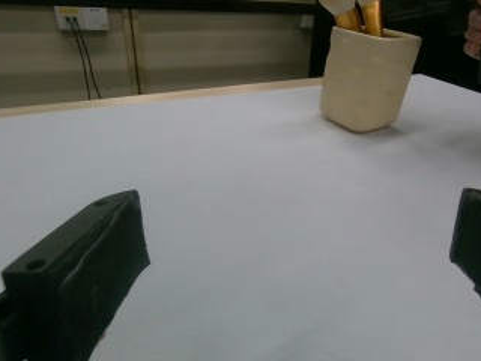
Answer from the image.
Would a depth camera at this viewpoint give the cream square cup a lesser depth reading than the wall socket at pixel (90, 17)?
yes

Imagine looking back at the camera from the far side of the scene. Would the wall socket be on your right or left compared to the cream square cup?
right

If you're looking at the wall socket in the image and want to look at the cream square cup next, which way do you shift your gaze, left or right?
right

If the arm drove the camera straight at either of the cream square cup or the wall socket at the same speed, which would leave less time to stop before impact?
the cream square cup

